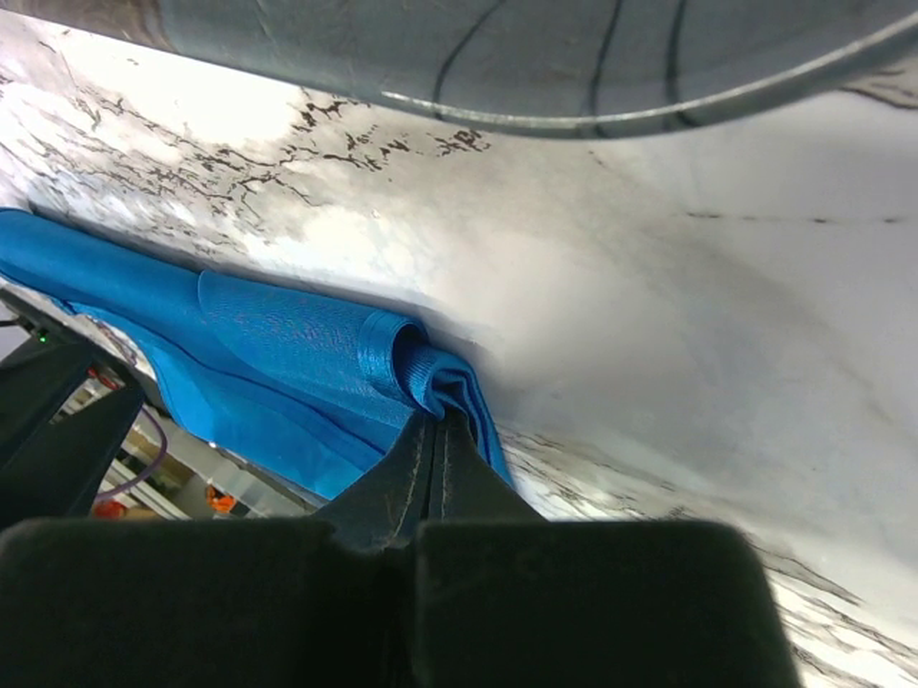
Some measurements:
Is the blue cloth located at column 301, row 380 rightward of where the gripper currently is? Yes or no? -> No.
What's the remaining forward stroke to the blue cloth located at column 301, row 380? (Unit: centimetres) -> 1.4
